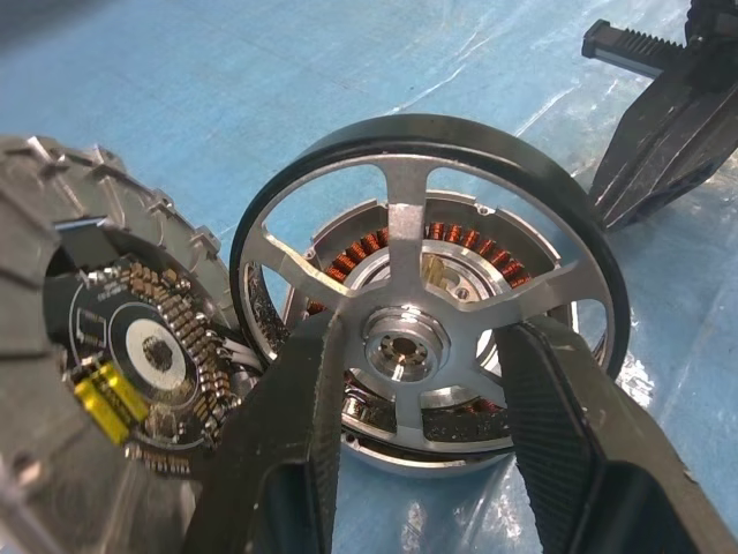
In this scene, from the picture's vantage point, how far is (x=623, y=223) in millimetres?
154

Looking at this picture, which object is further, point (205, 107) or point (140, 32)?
point (140, 32)

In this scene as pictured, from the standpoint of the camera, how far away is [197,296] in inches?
4.36

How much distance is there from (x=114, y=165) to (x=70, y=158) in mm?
11

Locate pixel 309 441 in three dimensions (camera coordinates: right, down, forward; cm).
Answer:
(-0.8, 2.2, 6.3)

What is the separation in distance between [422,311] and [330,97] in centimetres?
21.8

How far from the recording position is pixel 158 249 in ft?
0.34

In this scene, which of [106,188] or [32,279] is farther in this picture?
[106,188]

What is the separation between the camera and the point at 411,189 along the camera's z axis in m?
0.09

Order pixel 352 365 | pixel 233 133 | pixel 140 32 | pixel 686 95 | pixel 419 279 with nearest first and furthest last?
pixel 419 279 → pixel 352 365 → pixel 686 95 → pixel 233 133 → pixel 140 32

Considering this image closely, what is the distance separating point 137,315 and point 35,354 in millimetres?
30

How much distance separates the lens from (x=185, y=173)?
24.8 cm

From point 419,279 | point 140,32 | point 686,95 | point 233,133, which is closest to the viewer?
point 419,279

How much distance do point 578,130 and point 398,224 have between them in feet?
0.67

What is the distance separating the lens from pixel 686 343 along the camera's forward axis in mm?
178

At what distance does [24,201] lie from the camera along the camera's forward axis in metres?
0.07

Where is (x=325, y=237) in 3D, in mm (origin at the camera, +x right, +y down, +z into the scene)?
(-14, -13, 136)

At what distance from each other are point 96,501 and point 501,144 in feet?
0.28

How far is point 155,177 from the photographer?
0.814 feet

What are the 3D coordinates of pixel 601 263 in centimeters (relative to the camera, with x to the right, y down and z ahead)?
(4.2, -0.3, 8.3)

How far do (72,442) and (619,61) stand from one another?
224mm

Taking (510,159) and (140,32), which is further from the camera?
(140,32)

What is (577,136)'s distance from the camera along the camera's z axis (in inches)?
9.66
